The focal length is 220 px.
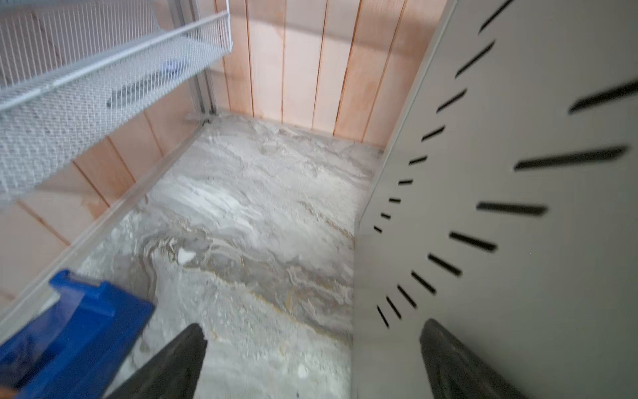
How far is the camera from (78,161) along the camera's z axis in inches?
11.50

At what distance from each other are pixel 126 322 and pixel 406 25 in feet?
1.651

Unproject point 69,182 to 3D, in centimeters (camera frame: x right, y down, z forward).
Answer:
(-31.2, -2.8, 28.7)

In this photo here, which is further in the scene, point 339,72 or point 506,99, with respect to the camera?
point 339,72

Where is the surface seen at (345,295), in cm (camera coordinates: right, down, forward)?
(3.8, 9.9, 26.4)

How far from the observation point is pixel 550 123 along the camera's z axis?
0.234 feet

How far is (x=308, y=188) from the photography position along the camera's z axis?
0.365 meters

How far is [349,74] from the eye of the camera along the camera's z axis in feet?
1.361

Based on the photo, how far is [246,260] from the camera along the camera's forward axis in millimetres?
276

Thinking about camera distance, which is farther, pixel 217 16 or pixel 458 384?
pixel 217 16

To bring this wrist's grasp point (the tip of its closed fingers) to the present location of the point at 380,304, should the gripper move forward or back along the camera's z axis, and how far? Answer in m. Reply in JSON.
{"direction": "forward", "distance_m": 0.083}

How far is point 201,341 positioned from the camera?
0.091 m

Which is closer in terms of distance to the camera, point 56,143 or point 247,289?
point 56,143

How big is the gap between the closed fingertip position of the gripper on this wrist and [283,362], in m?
0.156

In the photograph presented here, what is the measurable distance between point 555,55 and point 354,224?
0.268 m

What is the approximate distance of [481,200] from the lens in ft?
0.307

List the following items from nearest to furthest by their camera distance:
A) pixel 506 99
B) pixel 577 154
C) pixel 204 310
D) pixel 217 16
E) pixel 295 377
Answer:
pixel 577 154, pixel 506 99, pixel 295 377, pixel 204 310, pixel 217 16

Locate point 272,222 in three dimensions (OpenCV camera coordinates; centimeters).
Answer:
(-5.7, 2.3, 31.5)

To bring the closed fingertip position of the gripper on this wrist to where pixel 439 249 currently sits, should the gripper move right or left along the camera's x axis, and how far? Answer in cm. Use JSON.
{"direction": "right", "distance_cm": 6.6}

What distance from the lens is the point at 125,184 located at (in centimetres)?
36.4

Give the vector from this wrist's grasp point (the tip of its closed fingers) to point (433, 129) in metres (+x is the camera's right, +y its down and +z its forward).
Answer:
(0.079, -0.097, 0.051)

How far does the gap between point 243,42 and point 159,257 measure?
14.81 inches

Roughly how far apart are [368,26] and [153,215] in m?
0.421

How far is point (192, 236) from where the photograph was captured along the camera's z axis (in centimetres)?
28.7

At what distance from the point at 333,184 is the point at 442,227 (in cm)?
26.8

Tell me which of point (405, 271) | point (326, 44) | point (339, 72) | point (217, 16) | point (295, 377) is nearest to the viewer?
point (405, 271)

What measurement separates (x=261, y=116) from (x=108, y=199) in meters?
0.311
